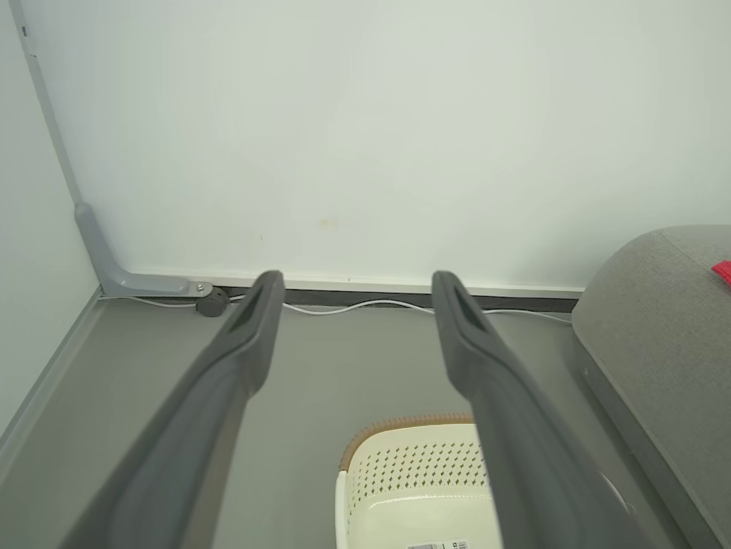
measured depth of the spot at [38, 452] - 0.452 meters.
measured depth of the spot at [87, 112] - 0.474 meters.
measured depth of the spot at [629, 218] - 0.710 meters.
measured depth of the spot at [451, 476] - 0.489 meters.
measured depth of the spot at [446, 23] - 0.472 meters.
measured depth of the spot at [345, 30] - 0.463 meters.
